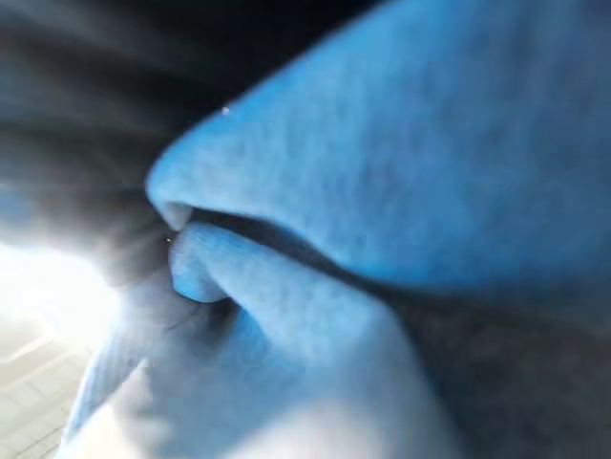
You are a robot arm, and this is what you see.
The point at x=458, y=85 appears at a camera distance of 4.2 cm.
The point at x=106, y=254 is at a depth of 8.4 cm.
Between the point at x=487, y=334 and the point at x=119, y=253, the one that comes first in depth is the point at x=487, y=334.
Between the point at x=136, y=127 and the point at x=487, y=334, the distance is 7.8 cm.
